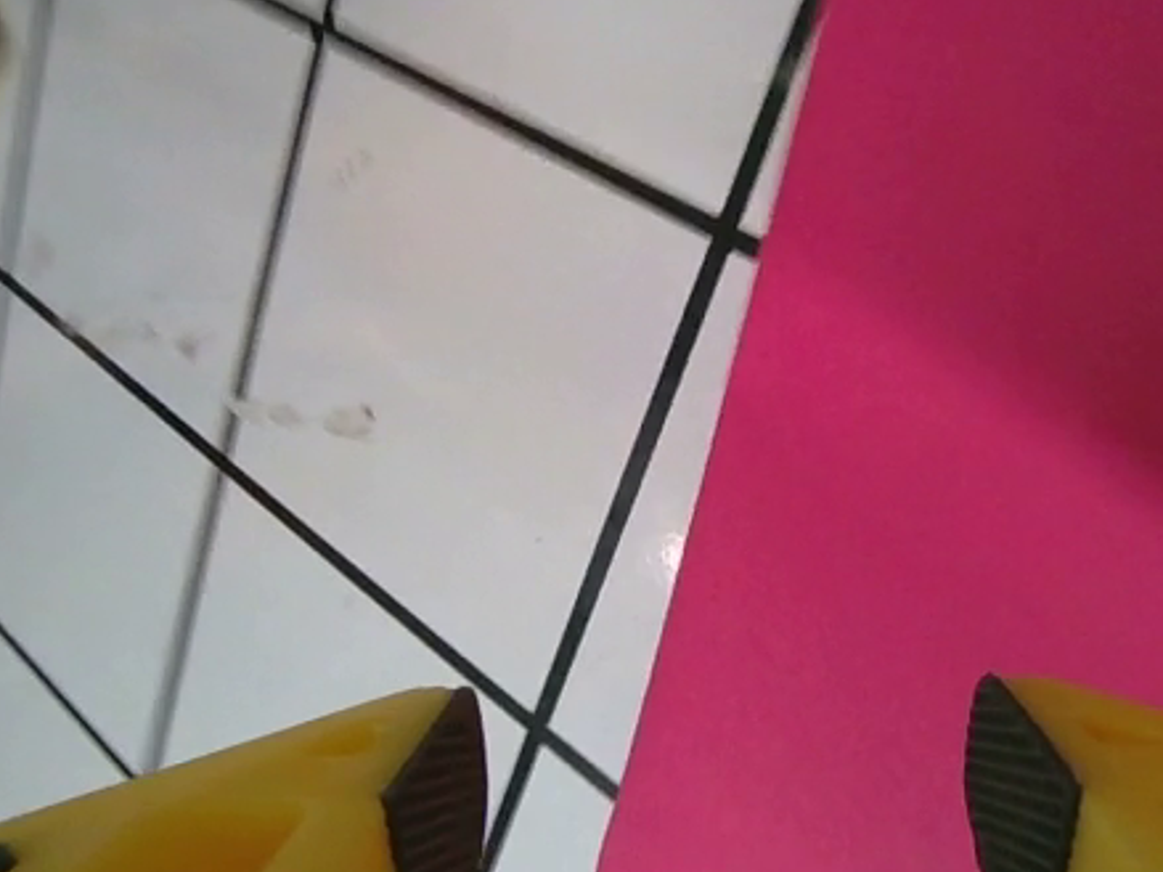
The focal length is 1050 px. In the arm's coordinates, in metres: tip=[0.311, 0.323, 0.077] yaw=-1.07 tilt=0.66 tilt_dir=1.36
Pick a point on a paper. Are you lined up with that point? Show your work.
Paper: at (1129, 316)
Where the gripper would land if it went straight down: (956, 568)
Error right in the picture ≈ 0.023 m
Error up in the picture ≈ 0.035 m
Picture right, in the arm's axes = (cos(yaw), sin(yaw)) = (cos(-1.07), sin(-1.07)) = (0.480, -0.877)
Picture up, in the arm's axes = (-sin(yaw), cos(yaw)) = (0.877, 0.480)
Move = error right × picture right + error up × picture up = 0.023 × (0.480, -0.877) + 0.035 × (0.877, 0.480) = (0.042, -0.003) m
Target = tip + move = (0.311, 0.323) + (0.042, -0.003) = (0.353, 0.320) m
Length of the move = √(0.042² + (-0.003)²) = 0.042 m
Lined up (within 0.02 m)? 0.042 ≥ 0.02, so no
